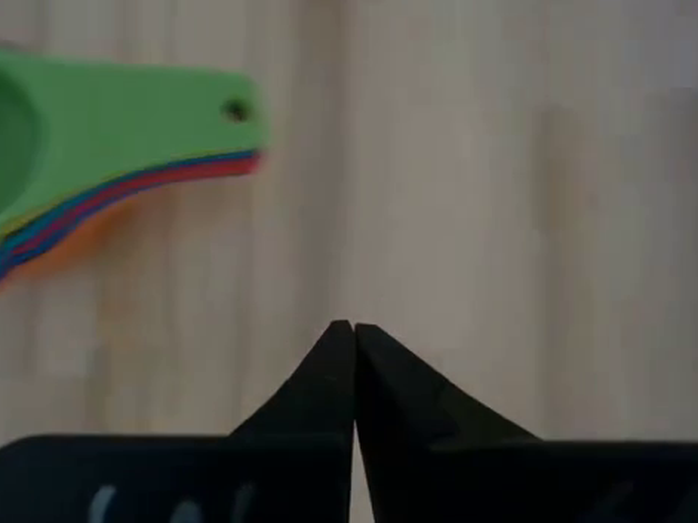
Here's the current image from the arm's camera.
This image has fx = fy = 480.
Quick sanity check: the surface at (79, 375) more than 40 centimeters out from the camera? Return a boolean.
false
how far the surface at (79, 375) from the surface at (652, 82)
36 centimeters
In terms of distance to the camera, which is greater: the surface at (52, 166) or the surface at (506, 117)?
the surface at (506, 117)
